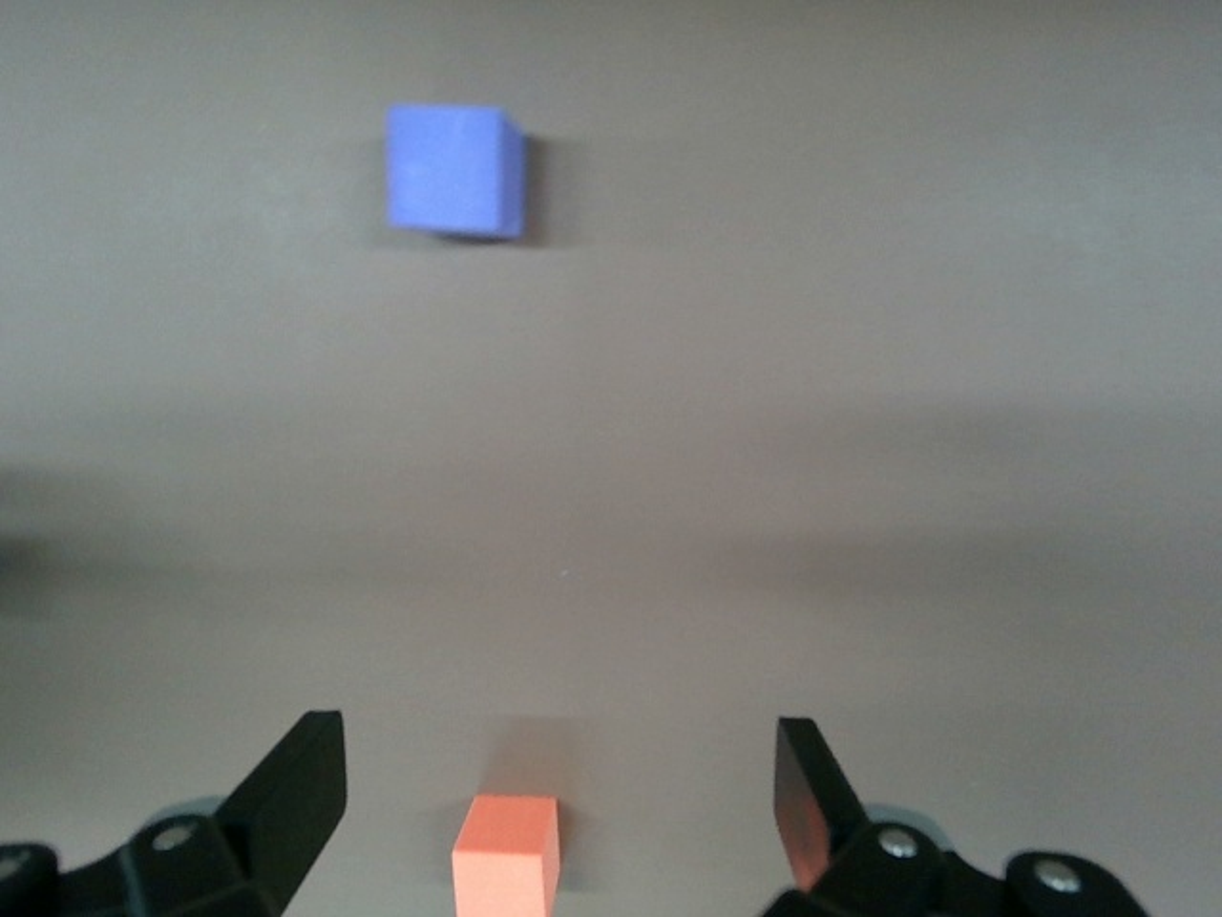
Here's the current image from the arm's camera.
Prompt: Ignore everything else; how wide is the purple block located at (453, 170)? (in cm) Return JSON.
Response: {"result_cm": 7.9}

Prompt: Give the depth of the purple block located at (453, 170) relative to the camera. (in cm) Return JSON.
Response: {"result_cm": 38.2}

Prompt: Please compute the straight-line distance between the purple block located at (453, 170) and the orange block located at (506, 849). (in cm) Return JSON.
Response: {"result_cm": 42.6}

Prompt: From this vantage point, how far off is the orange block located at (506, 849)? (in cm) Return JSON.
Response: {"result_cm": 49.3}

